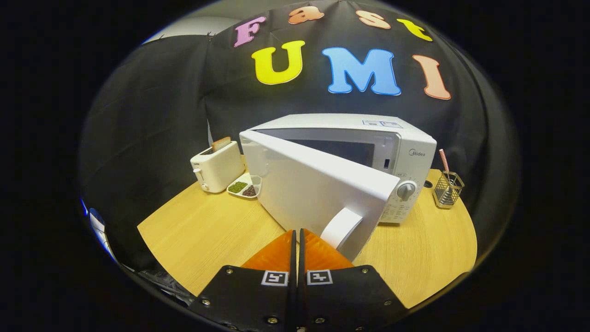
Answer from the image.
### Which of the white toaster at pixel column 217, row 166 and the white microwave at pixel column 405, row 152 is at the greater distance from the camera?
The white toaster, by depth.

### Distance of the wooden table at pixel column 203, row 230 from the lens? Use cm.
Close to 34.5 centimetres.

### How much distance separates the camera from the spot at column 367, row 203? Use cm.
The camera is 11.2 centimetres from the spot at column 367, row 203.

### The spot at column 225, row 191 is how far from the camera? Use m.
About 0.528 metres from the camera.

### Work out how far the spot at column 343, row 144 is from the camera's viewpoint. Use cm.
It's 27.3 centimetres away.

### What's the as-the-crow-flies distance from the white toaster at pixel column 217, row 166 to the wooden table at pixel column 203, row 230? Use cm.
Straight line: 27.6 centimetres.

